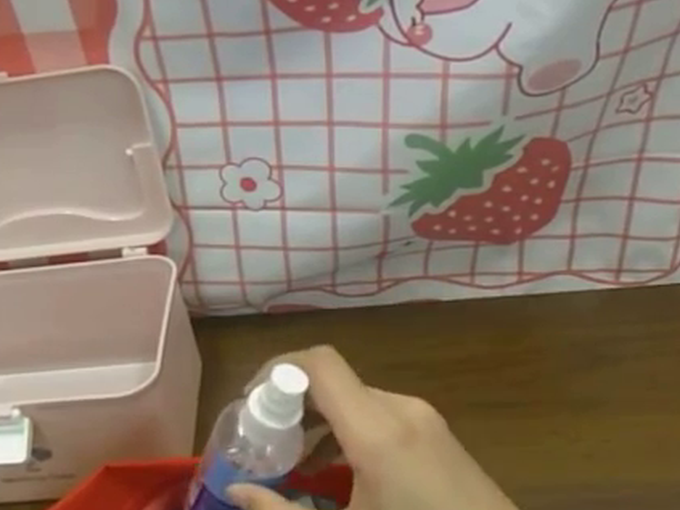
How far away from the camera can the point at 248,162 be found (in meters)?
0.596

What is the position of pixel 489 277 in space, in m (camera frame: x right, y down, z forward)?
(0.128, 0.022, 0.698)

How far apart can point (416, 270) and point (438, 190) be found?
11.6cm

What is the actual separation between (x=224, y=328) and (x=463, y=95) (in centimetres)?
32.5

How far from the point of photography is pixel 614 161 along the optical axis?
0.625 meters

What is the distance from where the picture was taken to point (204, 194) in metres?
0.614

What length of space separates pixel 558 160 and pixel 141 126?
0.312 meters

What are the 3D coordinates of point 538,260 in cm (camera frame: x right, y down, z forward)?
(16.6, 0.5, 69.0)

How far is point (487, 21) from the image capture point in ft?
1.665

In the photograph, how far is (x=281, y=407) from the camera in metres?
0.291

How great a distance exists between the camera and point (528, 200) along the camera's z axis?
63.4 cm

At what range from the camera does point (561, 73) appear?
20.84 inches

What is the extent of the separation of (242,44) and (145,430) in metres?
0.297

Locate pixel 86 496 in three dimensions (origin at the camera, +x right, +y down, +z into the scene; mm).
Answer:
(-136, 144, 410)

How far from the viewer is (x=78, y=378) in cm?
65.5

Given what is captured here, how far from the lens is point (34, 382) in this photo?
66.4 cm
